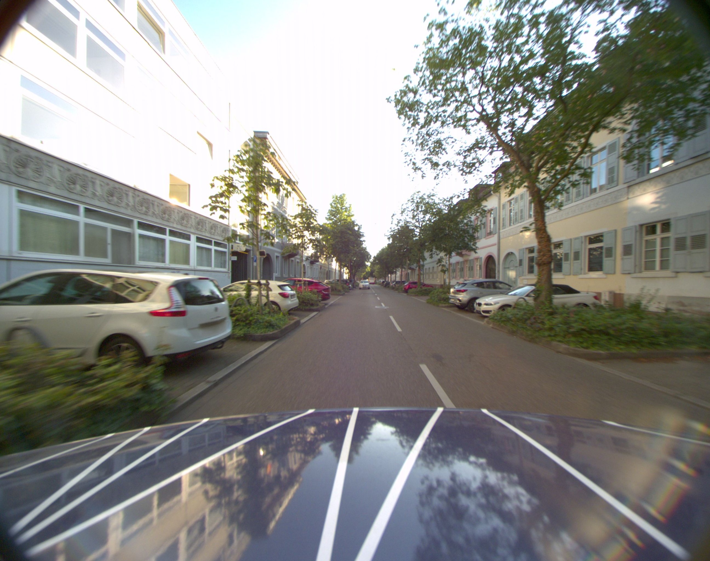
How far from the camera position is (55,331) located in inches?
138

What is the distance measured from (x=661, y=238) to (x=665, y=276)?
4.94 ft

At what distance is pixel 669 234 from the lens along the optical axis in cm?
913

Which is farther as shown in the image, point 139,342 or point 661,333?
point 661,333

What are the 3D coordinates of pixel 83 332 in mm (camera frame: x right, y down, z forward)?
(-3832, 685, 3503)

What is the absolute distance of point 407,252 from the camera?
33775mm

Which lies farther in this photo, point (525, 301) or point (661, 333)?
point (525, 301)

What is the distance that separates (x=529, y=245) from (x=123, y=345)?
20518mm

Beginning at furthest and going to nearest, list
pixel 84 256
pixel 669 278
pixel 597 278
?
1. pixel 597 278
2. pixel 669 278
3. pixel 84 256

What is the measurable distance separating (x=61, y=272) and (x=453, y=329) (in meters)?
12.3

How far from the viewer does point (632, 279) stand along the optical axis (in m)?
10.4

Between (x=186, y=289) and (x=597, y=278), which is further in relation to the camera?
(x=597, y=278)

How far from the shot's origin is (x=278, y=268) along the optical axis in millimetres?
25896

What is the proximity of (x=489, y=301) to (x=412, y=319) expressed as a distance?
324 cm

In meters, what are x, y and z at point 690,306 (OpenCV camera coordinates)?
(11.36, 0.79, 8.47)

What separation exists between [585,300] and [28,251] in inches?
707

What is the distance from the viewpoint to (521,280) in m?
17.9

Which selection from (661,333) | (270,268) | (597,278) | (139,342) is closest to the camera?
(139,342)

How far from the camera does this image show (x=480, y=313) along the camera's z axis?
10406 millimetres

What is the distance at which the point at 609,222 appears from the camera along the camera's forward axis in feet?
37.4

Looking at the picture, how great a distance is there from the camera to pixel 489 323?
8808 millimetres

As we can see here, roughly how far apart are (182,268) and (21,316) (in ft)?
31.3

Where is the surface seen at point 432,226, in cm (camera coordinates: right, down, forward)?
(480, -359, 1576)
